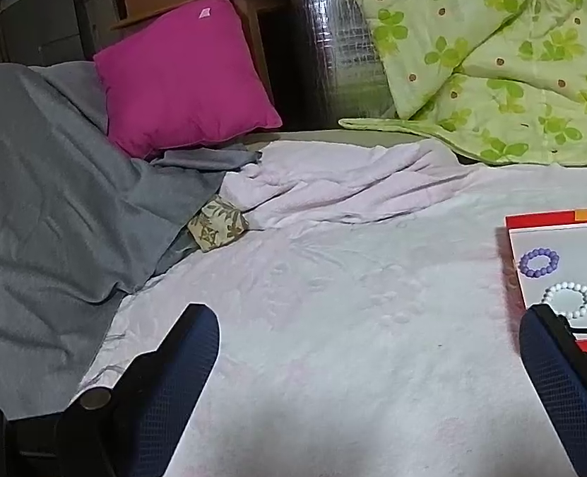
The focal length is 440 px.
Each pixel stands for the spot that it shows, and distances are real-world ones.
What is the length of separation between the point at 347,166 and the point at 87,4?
4.30m

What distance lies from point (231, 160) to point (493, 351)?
65.0 cm

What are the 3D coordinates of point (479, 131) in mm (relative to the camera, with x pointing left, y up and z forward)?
(-419, 239, 892)

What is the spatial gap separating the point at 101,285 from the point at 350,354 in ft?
1.49

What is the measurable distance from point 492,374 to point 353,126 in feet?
2.22

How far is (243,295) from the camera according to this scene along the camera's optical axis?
0.64 meters

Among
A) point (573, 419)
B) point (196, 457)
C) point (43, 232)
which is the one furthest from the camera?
point (43, 232)

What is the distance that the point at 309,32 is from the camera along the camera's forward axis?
113.7 centimetres

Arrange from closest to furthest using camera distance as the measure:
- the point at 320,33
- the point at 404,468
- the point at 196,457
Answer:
1. the point at 404,468
2. the point at 196,457
3. the point at 320,33

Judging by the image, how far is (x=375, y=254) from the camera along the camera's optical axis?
64.6cm

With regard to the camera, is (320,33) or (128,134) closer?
(128,134)

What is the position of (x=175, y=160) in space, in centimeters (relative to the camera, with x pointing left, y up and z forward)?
(25.3, 15.8, 88.7)

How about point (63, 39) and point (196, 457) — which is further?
point (63, 39)

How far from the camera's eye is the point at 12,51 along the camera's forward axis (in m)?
3.42

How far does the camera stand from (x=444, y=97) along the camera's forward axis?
1.00m

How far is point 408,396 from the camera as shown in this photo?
0.41 metres

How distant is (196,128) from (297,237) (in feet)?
1.15

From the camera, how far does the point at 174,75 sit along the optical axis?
34.83 inches

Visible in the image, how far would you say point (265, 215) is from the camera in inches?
32.49

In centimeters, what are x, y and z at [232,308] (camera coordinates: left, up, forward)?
(8.9, -10.1, 61.5)

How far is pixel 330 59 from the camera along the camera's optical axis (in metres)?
1.17

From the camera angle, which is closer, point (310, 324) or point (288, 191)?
point (310, 324)

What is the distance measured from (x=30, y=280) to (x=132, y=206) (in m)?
0.25
